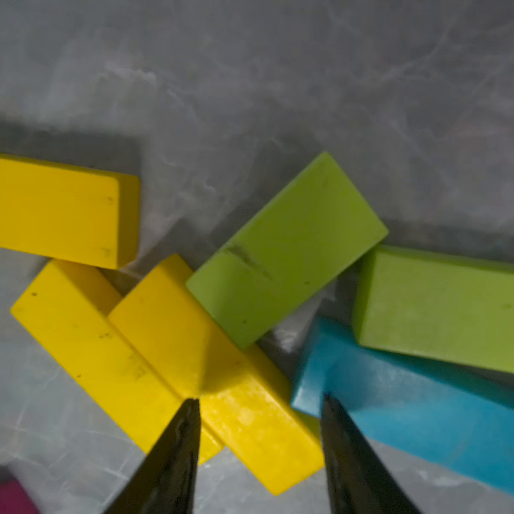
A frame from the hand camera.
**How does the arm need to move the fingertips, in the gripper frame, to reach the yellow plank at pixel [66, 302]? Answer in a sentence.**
Using the gripper's own axes, the move from the fingertips to the yellow plank at pixel [66, 302] is 69mm left, 24mm up and 24mm forward.

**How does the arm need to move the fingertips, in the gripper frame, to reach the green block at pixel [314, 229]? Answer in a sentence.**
Using the gripper's own axes, the move from the fingertips to the green block at pixel [314, 229] is 20mm right, 54mm up and 21mm forward.

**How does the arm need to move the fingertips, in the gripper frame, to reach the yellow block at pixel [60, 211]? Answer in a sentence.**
Using the gripper's own axes, the move from the fingertips to the yellow block at pixel [60, 211] is 66mm left, 55mm up and 31mm forward.

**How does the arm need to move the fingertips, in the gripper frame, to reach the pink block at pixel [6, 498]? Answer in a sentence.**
Using the gripper's own axes, the move from the fingertips to the pink block at pixel [6, 498] is 119mm left, 75mm down and 12mm forward.

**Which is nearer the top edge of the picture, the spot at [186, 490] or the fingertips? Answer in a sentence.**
The fingertips are nearer the top of the picture than the spot at [186, 490].

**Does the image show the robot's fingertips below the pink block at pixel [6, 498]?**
No.

